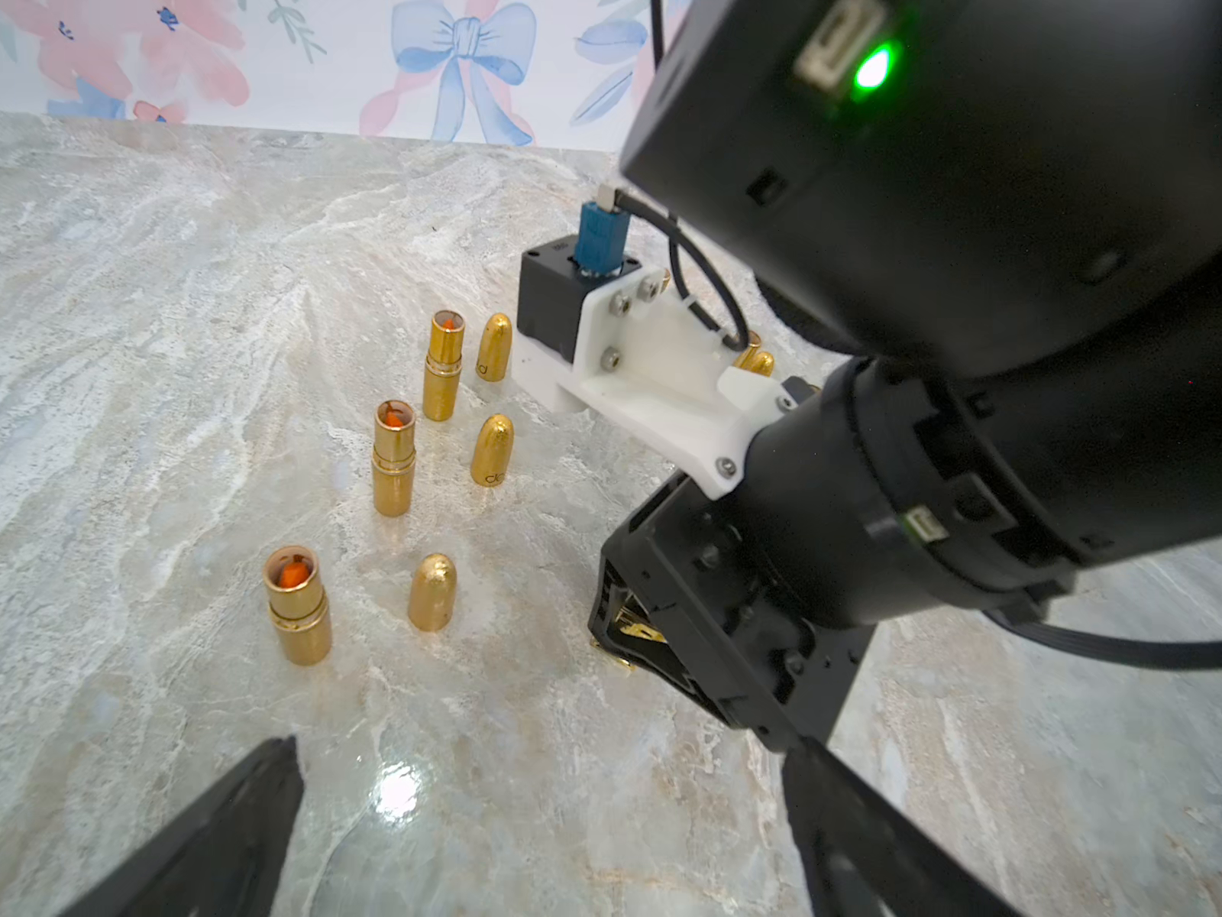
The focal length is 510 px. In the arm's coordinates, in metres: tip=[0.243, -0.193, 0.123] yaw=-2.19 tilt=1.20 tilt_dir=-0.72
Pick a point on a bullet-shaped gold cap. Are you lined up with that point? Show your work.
Bullet-shaped gold cap: at (430, 593)
Where the gripper would land, going straight down: (465, 847)
Offset right in the image ≈ -0.025 m
Offset up in the image ≈ 0.074 m
Image right, in the arm's axes = (cos(yaw), sin(yaw)) = (cos(-2.19), sin(-2.19)) = (-0.580, -0.814)
Image up, in the arm's axes = (-sin(yaw), cos(yaw)) = (0.814, -0.580)
Move = offset right × image right + offset up × image up = -0.025 × (-0.580, -0.814) + 0.074 × (0.814, -0.580) = (0.075, -0.023) m
New position = tip + move = (0.243, -0.193) + (0.075, -0.023) = (0.318, -0.216) m
Length of the move = √(0.075² + (-0.023)²) = 0.078 m
Lined up (within 0.02 m)? 0.078 ≥ 0.02, so no
